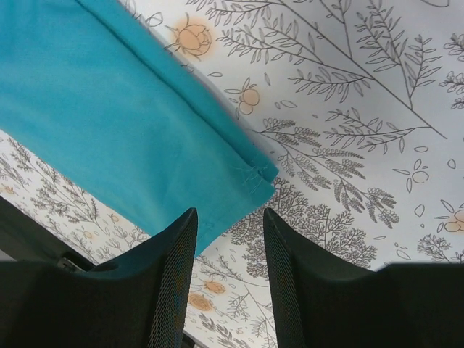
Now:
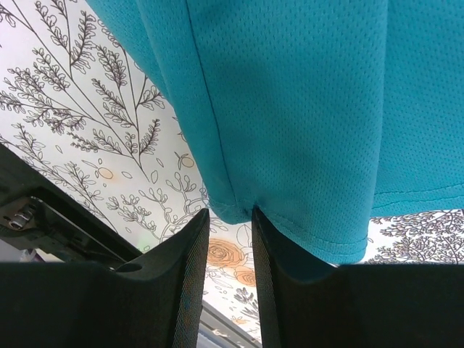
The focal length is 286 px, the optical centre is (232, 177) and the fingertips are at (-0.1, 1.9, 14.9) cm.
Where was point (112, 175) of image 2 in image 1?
[91, 235]
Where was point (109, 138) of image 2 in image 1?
[80, 213]
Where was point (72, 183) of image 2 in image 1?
[78, 244]
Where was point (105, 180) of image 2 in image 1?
[90, 239]
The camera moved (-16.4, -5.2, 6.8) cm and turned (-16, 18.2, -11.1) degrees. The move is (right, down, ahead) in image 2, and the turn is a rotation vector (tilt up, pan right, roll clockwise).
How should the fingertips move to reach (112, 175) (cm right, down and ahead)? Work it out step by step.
Same point in image 1: (91, 235)
Lens distortion: small
Without the rotation = (91, 235) rotated by (16, -18.2, 11.1) degrees = (-50, 113)
Disparity in x = -50 − 112 = -162 px
Pixels from centre = -50 − 232 = -282 px
Depth = (focal length × move right − pixels from centre × move ahead) ÷ disparity = (286 × (-16.4) − (-282) × 6.8) ÷ (-162) = (-4690.4 − (-1917.6)) ÷ (-162) = -2772.8 ÷ (-162) = 17.1 cm
Right of the camera = (x − centre x) × depth ÷ focal length = (112 − 232) × 17.1 ÷ 286 = -7.2 cm
Down from the camera = (y − centre y) × depth ÷ focal length = (175 − 177) × 17.1 ÷ 286 = -0.1 cm
Offset = (right, down, depth) − fingertips = (-7.2, -0.1, 17.1) − (-0.1, 1.9, 14.9) = (-7.1, -2.0, 2.2) cm
Between the fingers? no
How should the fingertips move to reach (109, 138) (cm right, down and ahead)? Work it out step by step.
Same point in image 1: (80, 213)
Lens distortion: small
Without the rotation = (80, 213) rotated by (16, -18.2, 11.1) degrees = (-68, 81)
Disparity in x = -68 − 109 = -177 px
Pixels from centre = -68 − 232 = -300 px
Depth = (focal length × move right − pixels from centre × move ahead) ÷ disparity = (286 × (-16.4) − (-300) × 6.8) ÷ (-177) = (-4690.4 − (-2040)) ÷ (-177) = -2650.4 ÷ (-177) = 15.0 cm
Right of the camera = (x − centre x) × depth ÷ focal length = (109 − 232) × 15.0 ÷ 286 = -6.5 cm
Down from the camera = (y − centre y) × depth ÷ focal length = (138 − 177) × 15.0 ÷ 286 = -2.0 cm
Offset = (right, down, depth) − fingertips = (-6.5, -2.0, 15.0) − (-0.1, 1.9, 14.9) = (-6.4, -3.9, 0.1) cm
Between the fingers? no
